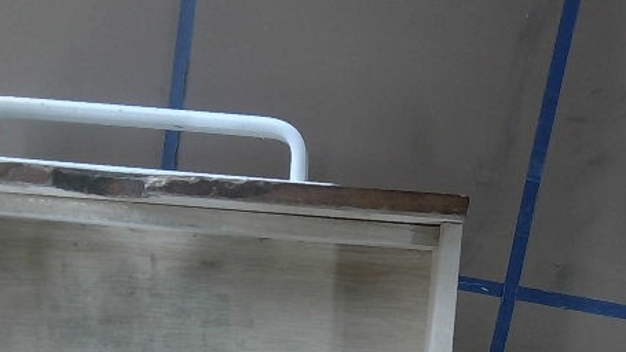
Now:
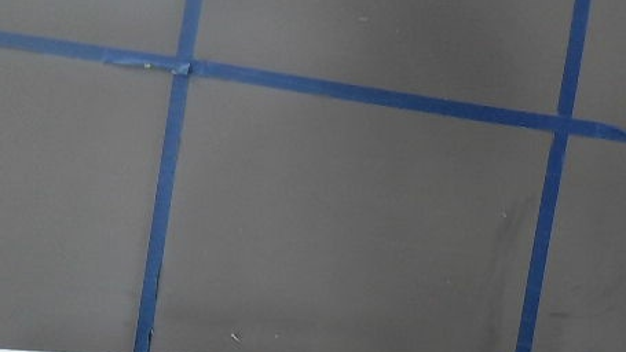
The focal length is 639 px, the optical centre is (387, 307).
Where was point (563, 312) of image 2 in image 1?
[579, 117]
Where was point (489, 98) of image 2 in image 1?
out of view
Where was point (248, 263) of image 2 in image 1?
[272, 60]
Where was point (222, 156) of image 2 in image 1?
out of view
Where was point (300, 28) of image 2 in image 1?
out of view
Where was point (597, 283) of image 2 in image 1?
[615, 88]
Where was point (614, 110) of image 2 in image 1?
out of view
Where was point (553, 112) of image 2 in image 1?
out of view
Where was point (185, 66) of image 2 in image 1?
out of view
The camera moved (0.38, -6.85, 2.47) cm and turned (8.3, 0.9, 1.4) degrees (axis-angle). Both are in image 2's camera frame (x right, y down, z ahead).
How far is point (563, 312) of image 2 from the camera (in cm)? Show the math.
Match in image 1: (579, 117)
Lens distortion: small
Corrected for the turn = (579, 117) rotated by (-8.3, -0.9, -1.4) degrees = (559, 211)
Shift in y = 211 − 312 = -101 px
Pixels from centre = 211 − 307 = -96 px
Depth = (focal length × move down − pixels from centre × move ahead) ÷ shift = (639 × (-6.85) − (-96) × 2.47) ÷ (-101) = (-4377.15 − (-237.12)) ÷ (-101) = -4140.03 ÷ (-101) = 41.0 cm
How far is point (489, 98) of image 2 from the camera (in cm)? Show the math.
Match in image 1: out of view, so can't triangulate
Depth by eye ≈ 39.7 cm
